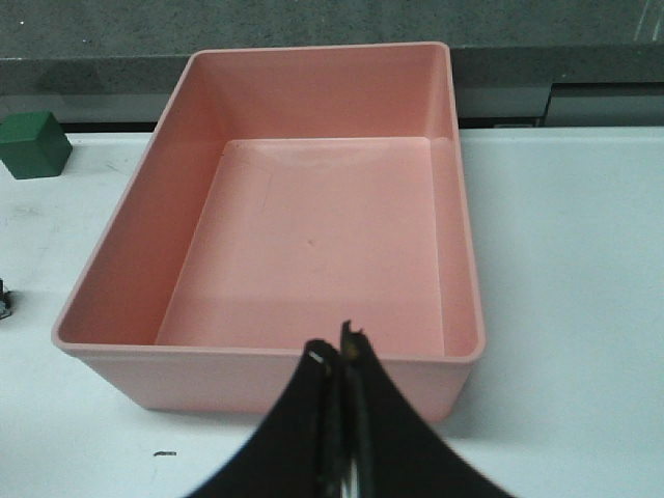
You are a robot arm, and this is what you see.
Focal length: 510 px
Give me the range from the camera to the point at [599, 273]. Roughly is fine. Around 40 cm.
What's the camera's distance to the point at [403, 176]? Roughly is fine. Around 49 cm.
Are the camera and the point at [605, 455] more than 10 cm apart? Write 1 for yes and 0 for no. 1
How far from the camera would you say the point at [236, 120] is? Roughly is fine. Around 54 cm.
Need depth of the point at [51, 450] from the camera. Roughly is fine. Around 35 cm.
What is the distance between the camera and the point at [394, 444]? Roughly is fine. Around 7 cm.
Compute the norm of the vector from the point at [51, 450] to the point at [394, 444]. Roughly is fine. Around 36 cm.
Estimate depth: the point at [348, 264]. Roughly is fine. Around 43 cm.
